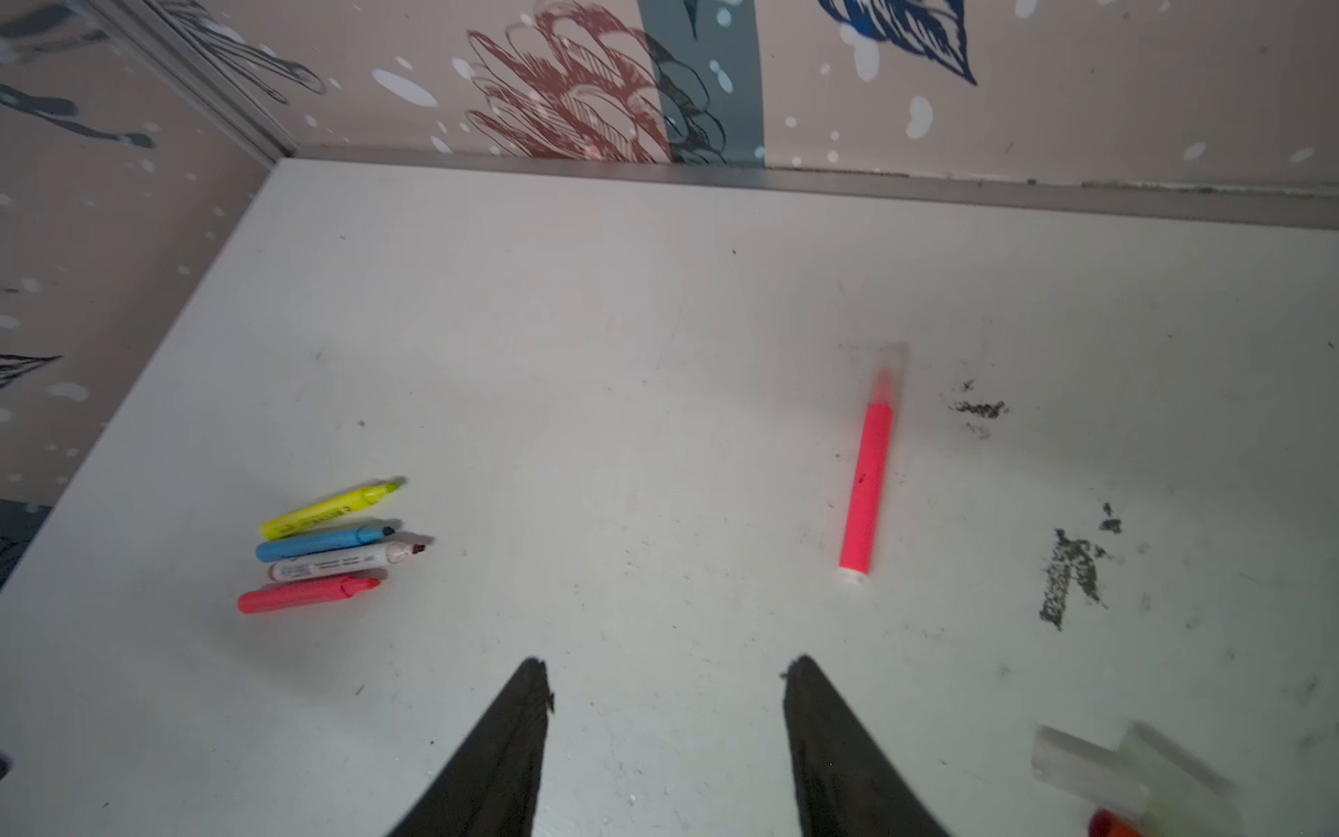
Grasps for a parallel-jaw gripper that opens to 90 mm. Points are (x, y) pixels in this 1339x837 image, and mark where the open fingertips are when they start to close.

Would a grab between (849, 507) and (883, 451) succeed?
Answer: No

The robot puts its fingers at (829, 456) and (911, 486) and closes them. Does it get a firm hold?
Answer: Yes

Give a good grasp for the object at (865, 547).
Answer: [[833, 471], [901, 487]]

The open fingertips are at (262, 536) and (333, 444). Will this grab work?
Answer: No

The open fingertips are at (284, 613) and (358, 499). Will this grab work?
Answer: No

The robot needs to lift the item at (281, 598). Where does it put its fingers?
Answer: [[333, 617], [342, 490]]

